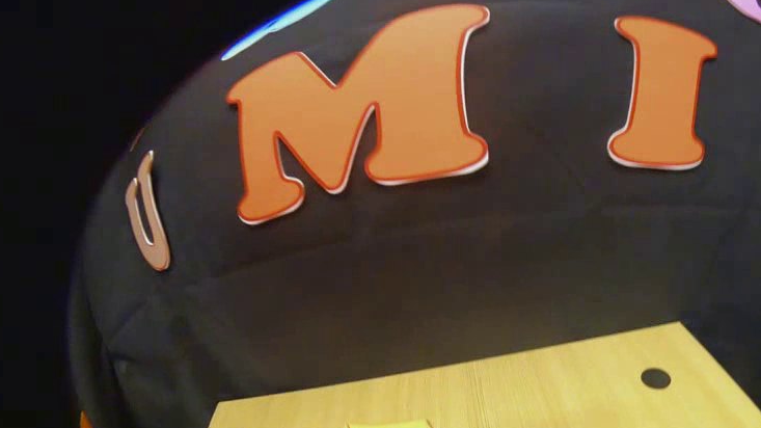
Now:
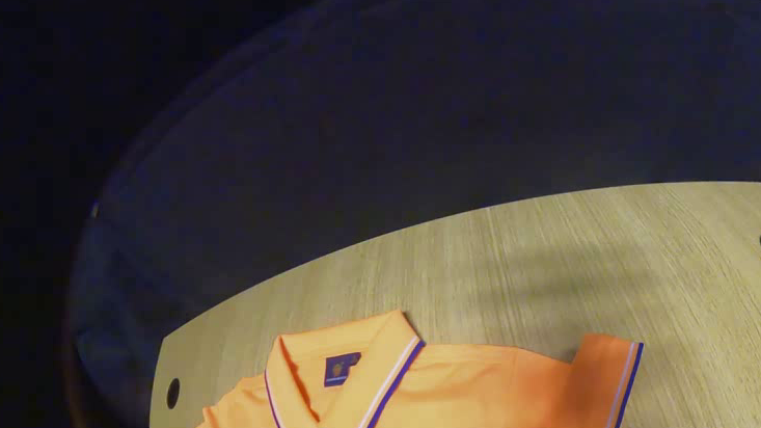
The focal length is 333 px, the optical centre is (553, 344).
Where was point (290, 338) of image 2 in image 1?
[353, 426]
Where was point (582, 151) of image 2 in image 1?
[528, 329]
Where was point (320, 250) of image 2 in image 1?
[369, 375]
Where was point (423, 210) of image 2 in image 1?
[436, 360]
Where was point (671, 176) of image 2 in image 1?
[588, 337]
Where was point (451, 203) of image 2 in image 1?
[453, 357]
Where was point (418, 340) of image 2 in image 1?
out of view
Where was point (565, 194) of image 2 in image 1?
[521, 354]
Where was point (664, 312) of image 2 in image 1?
[566, 423]
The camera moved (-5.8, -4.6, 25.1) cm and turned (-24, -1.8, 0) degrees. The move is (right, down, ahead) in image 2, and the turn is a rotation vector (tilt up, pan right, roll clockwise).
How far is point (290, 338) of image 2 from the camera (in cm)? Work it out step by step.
In image 1: (353, 426)
Lens distortion: too large to triangulate
Depth: about 26.2 cm
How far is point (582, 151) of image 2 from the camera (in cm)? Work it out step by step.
In image 1: (528, 329)
Lens distortion: too large to triangulate
Depth: about 29.7 cm
